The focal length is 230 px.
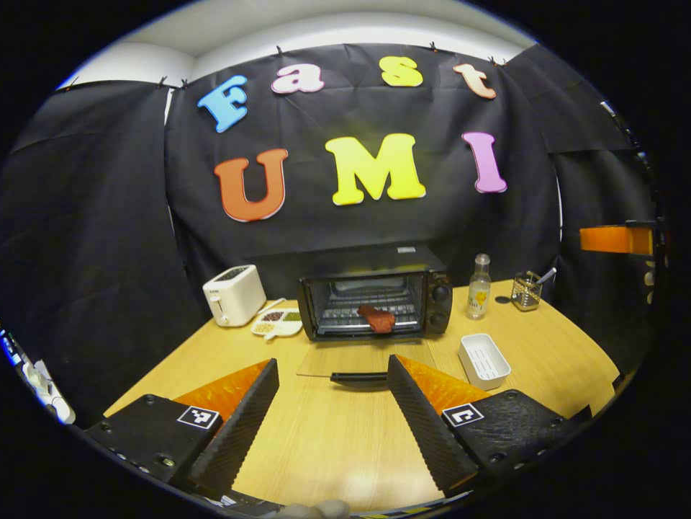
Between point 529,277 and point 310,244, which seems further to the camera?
point 310,244

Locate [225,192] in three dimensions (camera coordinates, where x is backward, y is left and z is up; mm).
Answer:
(-746, 446, 288)

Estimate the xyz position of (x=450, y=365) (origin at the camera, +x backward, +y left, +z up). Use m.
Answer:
(-0.377, -0.213, -0.237)

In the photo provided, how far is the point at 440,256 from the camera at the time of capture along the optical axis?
801 millimetres

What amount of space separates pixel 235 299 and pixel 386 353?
1.420 ft

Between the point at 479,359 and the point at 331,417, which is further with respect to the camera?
the point at 479,359

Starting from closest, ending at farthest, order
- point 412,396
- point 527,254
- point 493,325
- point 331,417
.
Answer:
point 412,396, point 331,417, point 493,325, point 527,254

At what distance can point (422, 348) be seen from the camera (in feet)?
1.48

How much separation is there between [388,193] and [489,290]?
0.50 m

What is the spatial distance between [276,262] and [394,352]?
1.814 ft

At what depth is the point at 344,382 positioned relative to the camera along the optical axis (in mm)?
341

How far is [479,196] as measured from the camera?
29.21 inches

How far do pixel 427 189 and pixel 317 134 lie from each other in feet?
1.51

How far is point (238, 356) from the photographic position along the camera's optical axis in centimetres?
46.4

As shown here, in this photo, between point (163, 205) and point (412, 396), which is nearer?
point (412, 396)

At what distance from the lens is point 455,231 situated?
0.78 meters

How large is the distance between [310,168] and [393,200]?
0.32 metres

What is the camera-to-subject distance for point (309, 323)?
50.3 centimetres

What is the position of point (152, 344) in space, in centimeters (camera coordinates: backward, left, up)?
(-57.1, 72.0, -36.1)

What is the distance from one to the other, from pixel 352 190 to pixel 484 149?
57.5cm

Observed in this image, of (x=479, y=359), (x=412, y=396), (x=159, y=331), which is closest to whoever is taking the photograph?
(x=412, y=396)

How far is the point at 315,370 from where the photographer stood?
0.42 m

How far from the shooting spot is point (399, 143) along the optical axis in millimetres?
736
